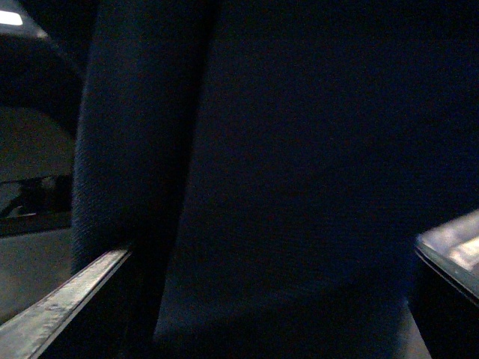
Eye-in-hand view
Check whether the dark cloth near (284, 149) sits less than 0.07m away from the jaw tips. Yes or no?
yes
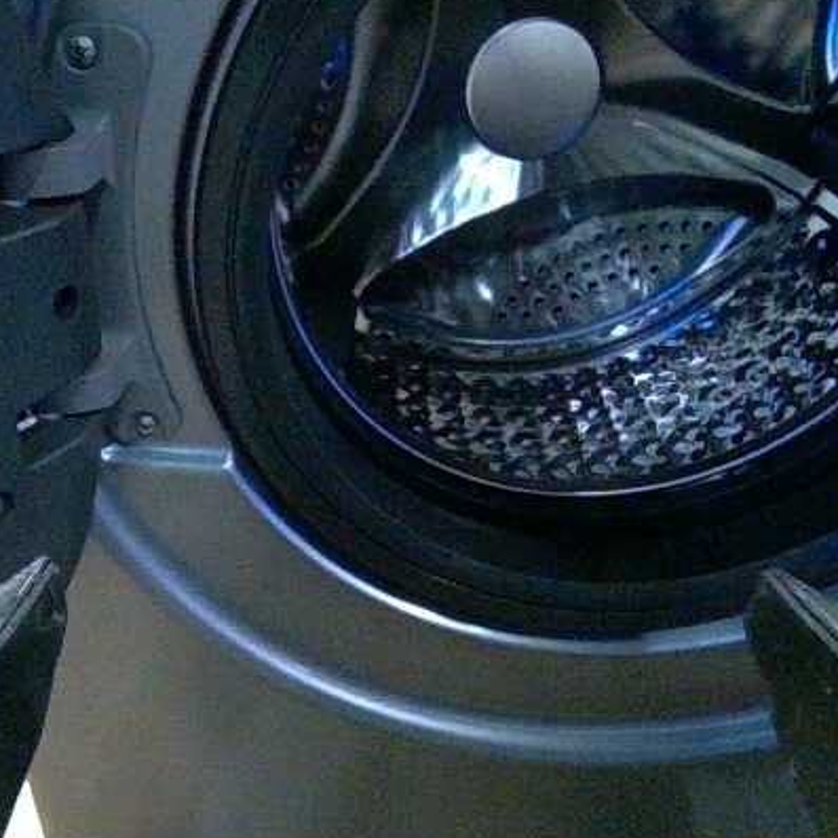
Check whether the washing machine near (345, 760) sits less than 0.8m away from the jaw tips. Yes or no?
yes
